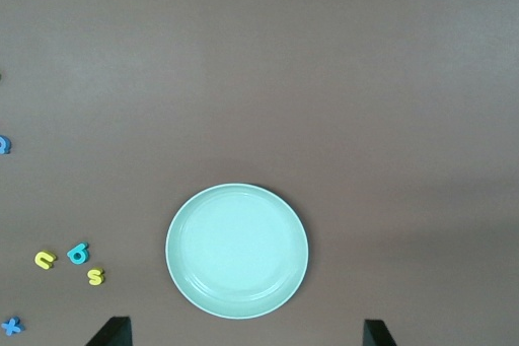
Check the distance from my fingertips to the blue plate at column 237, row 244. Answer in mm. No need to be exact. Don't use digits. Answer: four hundred four millimetres
